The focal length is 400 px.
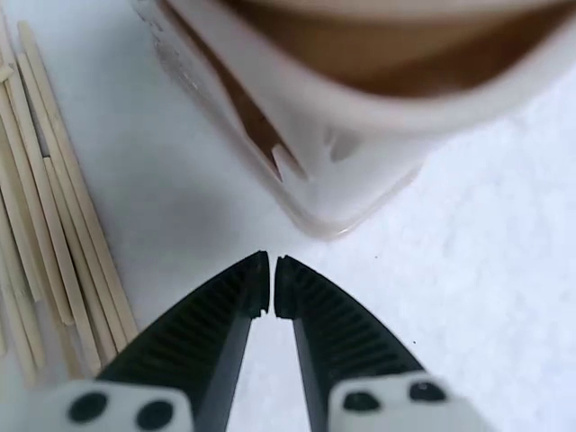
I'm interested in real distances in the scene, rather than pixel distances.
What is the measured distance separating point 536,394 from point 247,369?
12.7 cm

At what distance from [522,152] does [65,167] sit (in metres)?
0.220

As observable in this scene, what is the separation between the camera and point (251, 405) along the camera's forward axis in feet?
0.592

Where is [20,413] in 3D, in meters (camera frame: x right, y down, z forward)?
(-0.127, 0.091, 0.185)

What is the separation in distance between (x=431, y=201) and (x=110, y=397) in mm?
157

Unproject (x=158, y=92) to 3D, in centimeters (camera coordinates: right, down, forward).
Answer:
(-6.9, -6.2, 20.4)

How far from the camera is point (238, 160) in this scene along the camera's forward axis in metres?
0.197

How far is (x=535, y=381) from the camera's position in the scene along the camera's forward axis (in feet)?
0.581

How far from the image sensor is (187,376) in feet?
0.272

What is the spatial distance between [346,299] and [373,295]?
0.076 meters

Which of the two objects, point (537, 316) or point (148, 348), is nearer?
point (148, 348)

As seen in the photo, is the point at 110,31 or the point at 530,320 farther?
the point at 110,31

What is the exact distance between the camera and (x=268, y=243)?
19.1 cm

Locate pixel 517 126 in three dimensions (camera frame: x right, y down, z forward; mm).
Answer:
(105, -43, 194)

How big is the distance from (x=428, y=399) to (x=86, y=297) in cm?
16.7

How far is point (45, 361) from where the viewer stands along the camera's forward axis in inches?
7.35

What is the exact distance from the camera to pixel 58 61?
0.209 metres

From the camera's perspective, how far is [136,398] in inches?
2.91

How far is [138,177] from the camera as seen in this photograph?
19.8 centimetres

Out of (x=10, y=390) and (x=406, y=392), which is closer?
(x=406, y=392)

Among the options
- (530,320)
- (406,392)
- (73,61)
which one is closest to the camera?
(406,392)

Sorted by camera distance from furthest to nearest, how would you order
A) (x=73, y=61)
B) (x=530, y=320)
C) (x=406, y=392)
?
1. (x=73, y=61)
2. (x=530, y=320)
3. (x=406, y=392)

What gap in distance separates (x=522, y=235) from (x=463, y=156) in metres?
0.045
